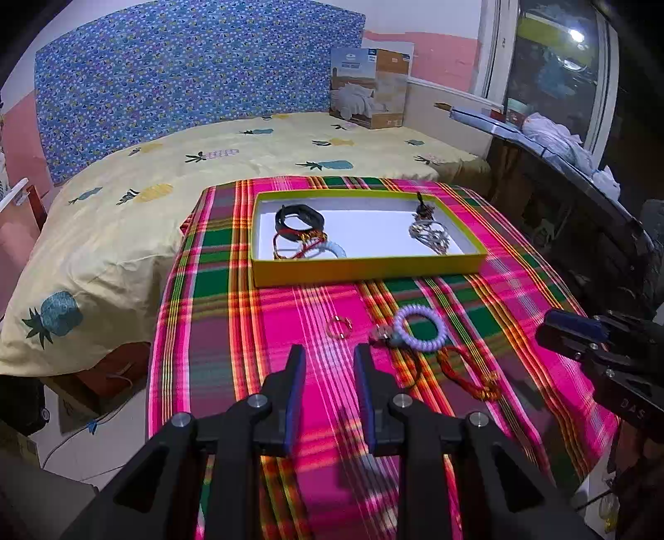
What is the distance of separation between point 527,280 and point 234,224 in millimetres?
431

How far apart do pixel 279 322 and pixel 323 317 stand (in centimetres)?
3.9

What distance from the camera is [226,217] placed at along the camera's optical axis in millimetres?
327

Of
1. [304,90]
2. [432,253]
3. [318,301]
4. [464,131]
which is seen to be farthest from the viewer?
[304,90]

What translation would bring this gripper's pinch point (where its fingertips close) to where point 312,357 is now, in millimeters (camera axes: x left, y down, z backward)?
(12, 23, -66)

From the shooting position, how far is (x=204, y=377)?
0.171 m

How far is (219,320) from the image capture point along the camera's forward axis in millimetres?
210

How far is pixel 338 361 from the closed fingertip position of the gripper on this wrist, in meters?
0.071

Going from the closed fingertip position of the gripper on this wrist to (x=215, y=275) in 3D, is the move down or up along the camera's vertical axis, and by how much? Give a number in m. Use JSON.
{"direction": "up", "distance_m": 0.045}

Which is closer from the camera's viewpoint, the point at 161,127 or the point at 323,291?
the point at 323,291

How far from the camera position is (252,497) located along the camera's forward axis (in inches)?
1.69

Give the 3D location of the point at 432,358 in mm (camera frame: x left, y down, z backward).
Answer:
(-92, 64, -204)

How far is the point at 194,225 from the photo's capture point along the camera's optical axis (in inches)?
12.15

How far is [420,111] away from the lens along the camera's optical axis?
1220 millimetres

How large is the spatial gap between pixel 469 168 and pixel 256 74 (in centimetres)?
119.7

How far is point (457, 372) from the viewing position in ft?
0.639

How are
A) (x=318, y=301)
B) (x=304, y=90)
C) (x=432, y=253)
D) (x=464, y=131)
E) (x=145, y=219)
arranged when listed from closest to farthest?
(x=318, y=301), (x=432, y=253), (x=145, y=219), (x=464, y=131), (x=304, y=90)

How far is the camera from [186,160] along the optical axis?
711 millimetres

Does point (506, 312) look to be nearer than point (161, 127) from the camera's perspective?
Yes

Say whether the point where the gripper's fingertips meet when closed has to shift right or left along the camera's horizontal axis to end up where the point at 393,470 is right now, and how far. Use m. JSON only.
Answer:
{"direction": "right", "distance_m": 0.045}

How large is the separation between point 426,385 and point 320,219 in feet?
0.731

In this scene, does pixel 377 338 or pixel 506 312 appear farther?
pixel 506 312

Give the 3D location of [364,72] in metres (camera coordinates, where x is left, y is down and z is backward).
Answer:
(-0.203, -1.170, -1.032)

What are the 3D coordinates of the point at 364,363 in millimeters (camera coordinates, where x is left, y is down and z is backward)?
(-15, 33, -104)

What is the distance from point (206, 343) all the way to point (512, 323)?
12.59 inches

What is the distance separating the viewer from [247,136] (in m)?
0.936

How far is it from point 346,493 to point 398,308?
0.171 m
